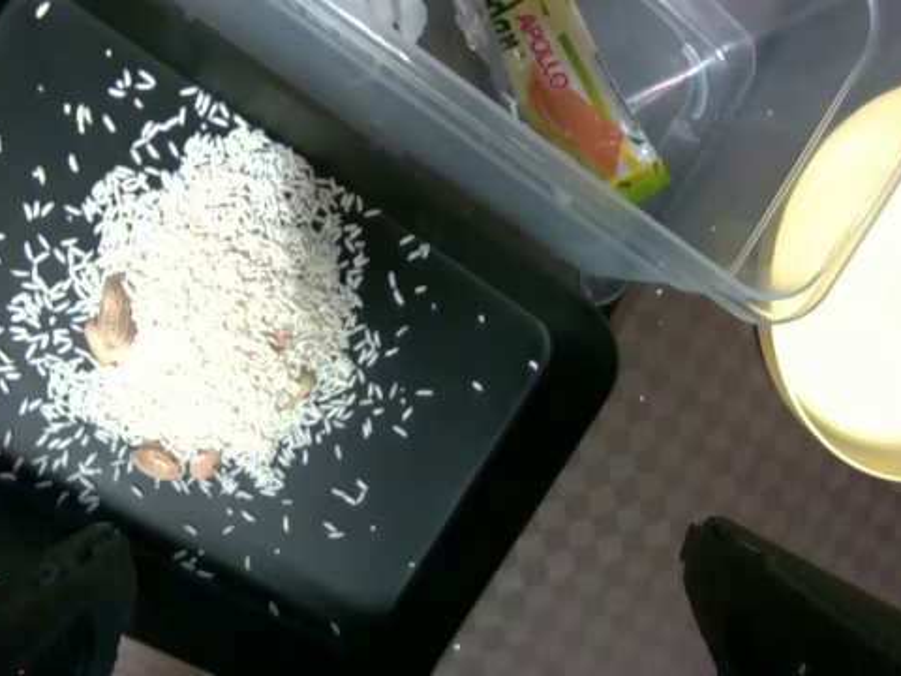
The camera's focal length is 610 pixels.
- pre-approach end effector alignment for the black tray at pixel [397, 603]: left: 3mm and down: 149mm
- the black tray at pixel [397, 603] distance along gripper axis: 118mm
